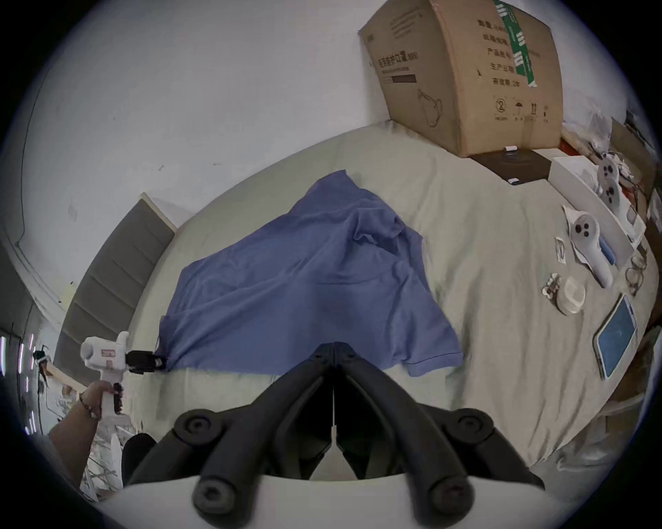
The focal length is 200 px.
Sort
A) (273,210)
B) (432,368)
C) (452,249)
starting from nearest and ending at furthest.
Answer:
1. (432,368)
2. (452,249)
3. (273,210)

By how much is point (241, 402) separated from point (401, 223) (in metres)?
0.375

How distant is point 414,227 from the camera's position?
304 millimetres

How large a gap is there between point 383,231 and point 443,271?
115 millimetres

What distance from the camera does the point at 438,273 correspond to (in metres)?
0.240

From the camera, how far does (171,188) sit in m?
0.894

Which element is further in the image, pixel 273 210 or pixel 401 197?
pixel 273 210

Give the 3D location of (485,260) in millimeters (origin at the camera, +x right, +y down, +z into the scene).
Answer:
(219, -7, 221)

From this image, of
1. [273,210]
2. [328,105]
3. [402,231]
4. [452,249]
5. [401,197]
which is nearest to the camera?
[452,249]

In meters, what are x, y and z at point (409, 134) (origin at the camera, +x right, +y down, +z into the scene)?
(0.282, -0.467, 0.566)

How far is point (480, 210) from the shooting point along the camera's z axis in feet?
0.892

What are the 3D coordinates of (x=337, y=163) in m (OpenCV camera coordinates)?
(0.020, -0.327, 0.580)

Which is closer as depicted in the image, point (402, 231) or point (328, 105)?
point (402, 231)

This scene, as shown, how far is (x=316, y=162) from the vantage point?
2.166ft

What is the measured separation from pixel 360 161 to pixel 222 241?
0.495 meters

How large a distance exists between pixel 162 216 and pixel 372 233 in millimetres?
1427

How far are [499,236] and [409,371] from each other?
24.5 centimetres

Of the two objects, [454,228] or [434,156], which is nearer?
[454,228]

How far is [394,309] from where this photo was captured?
0.217m

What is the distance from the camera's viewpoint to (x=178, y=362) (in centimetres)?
29.0

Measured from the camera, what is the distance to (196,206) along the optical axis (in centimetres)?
102.6

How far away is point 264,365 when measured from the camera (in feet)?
0.798

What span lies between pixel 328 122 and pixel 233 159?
0.526 meters
